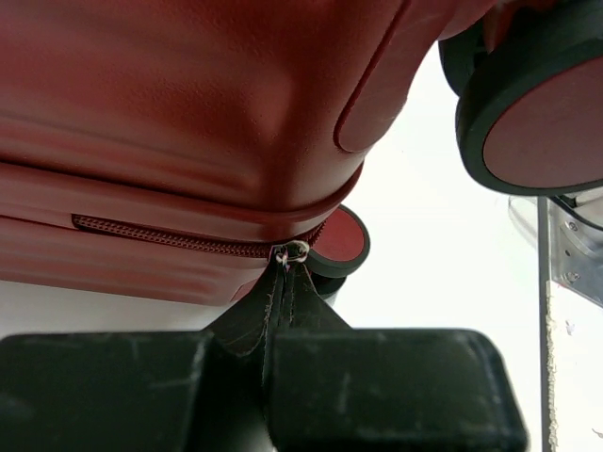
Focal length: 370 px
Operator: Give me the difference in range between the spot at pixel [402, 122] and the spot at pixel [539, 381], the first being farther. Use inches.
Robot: 3.8 inches.
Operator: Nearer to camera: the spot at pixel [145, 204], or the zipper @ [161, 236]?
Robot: The spot at pixel [145, 204].
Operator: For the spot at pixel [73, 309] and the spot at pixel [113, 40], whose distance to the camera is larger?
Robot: The spot at pixel [73, 309].
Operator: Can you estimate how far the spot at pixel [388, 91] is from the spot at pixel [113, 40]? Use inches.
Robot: 2.2 inches.
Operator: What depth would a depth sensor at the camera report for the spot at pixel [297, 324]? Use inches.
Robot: 3.3 inches.
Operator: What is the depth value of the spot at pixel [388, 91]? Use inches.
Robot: 3.2 inches.
